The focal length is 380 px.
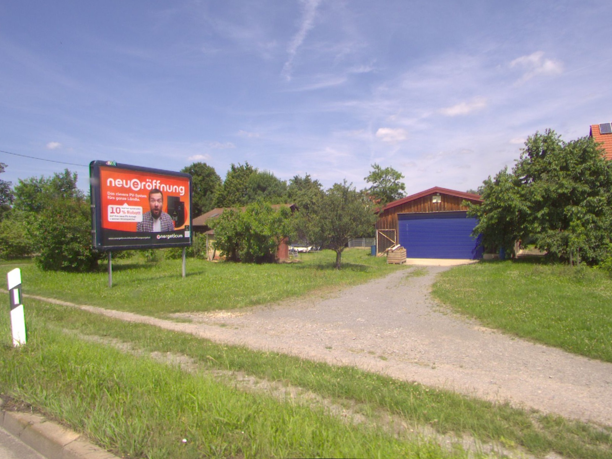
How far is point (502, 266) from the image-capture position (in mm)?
18580

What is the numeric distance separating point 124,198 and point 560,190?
1879cm

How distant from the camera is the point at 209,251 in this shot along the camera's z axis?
24193mm

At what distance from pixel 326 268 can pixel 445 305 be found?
8935 millimetres

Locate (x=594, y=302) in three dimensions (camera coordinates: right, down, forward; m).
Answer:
(7.01, 1.70, 8.74)

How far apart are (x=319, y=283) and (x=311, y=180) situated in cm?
5135

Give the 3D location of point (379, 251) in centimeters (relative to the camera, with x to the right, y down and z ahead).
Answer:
(572, 164, 2879)

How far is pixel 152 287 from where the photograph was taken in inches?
501

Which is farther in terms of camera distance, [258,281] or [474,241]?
[474,241]

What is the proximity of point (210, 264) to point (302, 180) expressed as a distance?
150 feet

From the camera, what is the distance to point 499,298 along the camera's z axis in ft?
32.2

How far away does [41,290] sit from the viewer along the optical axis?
1274 centimetres

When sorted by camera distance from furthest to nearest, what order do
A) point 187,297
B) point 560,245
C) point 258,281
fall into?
point 560,245, point 258,281, point 187,297

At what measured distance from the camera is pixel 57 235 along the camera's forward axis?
1727 cm

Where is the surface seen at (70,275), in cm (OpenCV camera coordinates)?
(-977, 186, 1612)

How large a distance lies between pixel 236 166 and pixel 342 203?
40130mm

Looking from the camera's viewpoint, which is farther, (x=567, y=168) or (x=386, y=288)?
(x=567, y=168)

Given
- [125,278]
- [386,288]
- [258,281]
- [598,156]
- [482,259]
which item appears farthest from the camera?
[482,259]

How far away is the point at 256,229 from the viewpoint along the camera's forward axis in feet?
64.7

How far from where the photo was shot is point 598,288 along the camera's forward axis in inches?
438

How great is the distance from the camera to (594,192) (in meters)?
18.9

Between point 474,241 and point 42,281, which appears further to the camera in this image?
point 474,241

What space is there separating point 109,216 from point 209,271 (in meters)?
5.25
